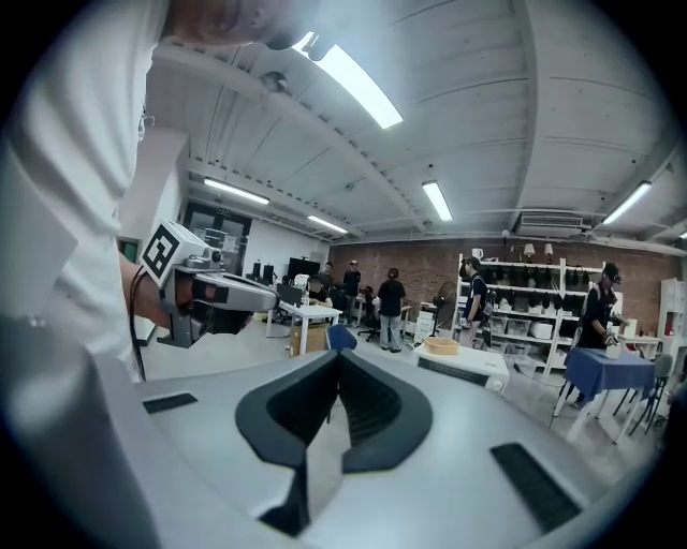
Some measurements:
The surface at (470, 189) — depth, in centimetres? 209.8 centimetres
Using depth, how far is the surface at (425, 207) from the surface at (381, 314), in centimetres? 240.4 centimetres
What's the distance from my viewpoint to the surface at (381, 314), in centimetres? 301.9 centimetres
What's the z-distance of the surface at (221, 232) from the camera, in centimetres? 396.2 centimetres
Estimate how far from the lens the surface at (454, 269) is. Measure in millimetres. 3417 millimetres
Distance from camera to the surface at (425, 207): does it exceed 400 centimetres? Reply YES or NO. NO
